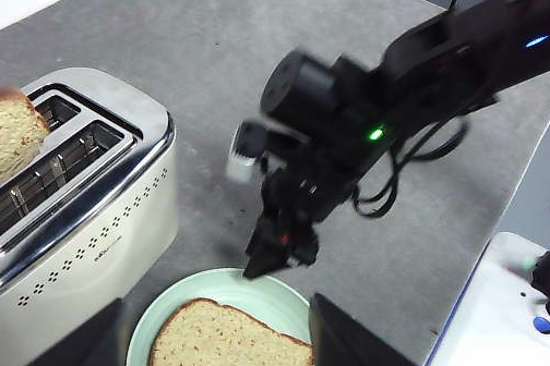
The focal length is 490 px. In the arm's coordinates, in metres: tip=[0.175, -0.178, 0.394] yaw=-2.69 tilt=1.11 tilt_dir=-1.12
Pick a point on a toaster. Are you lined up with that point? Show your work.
Toaster: pixel (82, 244)
Spot straight below the gripper: below the picture
Gap right in the picture ≈ -0.110 m
Gap up in the picture ≈ 0.178 m
Picture right, in the arm's axes = (cos(yaw), sin(yaw)) = (cos(-2.69), sin(-2.69)) = (-0.900, -0.436)
Picture up, in the arm's axes = (-sin(yaw), cos(yaw)) = (0.436, -0.900)
Move = gap right · picture right + gap up · picture up = -0.110 · (-0.900, -0.436) + 0.178 · (0.436, -0.900) = (0.177, -0.112) m
Goal = tip + move = (0.175, -0.178) + (0.177, -0.112) = (0.352, -0.290) m
Length of the move = √(0.177² + (-0.112)²) = 0.209 m
Lined up (within 0.02 m)? 0.209 ≥ 0.02, so no
